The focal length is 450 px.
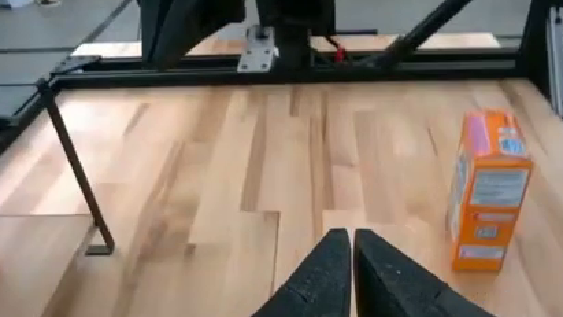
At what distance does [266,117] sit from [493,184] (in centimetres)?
35.0

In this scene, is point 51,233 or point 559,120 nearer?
point 51,233

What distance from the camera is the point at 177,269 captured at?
411 millimetres

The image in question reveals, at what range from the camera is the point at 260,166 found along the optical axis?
527mm

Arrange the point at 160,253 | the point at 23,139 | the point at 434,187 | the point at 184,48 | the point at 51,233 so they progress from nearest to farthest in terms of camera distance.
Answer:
1. the point at 184,48
2. the point at 51,233
3. the point at 160,253
4. the point at 434,187
5. the point at 23,139

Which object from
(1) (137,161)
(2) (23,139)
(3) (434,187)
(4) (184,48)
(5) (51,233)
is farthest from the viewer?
(2) (23,139)

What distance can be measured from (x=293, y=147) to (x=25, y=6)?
400.6 centimetres

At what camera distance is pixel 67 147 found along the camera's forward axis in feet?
1.185

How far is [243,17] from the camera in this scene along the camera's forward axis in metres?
0.298

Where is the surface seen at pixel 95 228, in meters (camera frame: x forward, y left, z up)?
(0.413, 0.169, -0.064)

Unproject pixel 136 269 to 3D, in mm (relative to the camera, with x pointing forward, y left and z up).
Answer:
(414, 133, -102)

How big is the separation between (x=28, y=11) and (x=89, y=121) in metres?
3.659

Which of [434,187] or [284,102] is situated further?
[284,102]

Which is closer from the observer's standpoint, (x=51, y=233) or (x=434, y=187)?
(x=51, y=233)

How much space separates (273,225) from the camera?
0.448m

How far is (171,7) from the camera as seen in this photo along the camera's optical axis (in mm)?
260

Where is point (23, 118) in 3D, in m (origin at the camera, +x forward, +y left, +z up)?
(0.626, 0.350, 0.054)

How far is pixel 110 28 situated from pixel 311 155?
317.1 centimetres

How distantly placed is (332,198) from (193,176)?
0.164 m

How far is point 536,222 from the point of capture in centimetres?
42.3

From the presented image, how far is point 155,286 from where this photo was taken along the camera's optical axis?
15.67 inches

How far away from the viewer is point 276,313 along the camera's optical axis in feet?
0.211

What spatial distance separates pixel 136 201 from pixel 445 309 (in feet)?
1.525
